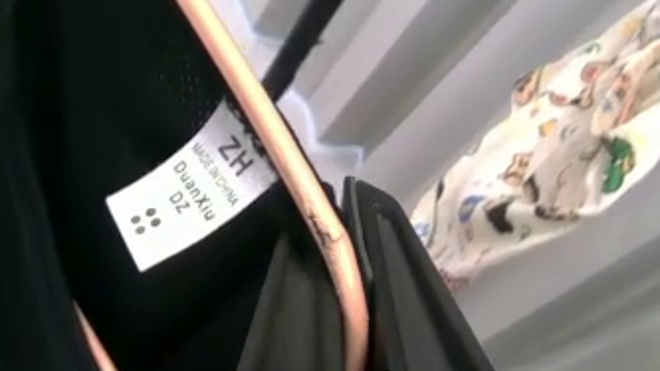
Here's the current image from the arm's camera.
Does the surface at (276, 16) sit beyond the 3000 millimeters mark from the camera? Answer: No
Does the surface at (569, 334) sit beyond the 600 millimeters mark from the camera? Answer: Yes
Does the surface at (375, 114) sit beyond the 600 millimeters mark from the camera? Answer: Yes
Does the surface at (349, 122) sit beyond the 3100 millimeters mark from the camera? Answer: No
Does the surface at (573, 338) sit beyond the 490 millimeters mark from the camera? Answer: Yes
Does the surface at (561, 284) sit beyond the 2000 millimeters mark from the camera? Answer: No
